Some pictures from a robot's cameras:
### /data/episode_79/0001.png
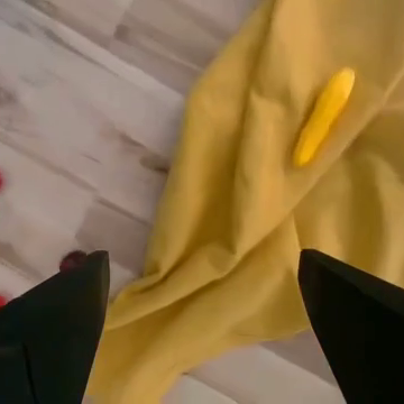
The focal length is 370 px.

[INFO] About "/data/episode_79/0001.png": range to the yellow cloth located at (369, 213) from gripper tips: 8 in
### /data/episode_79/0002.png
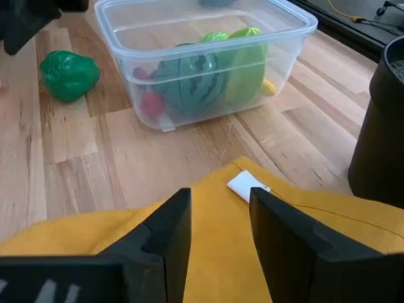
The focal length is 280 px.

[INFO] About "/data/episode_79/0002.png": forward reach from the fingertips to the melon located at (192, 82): 5 in
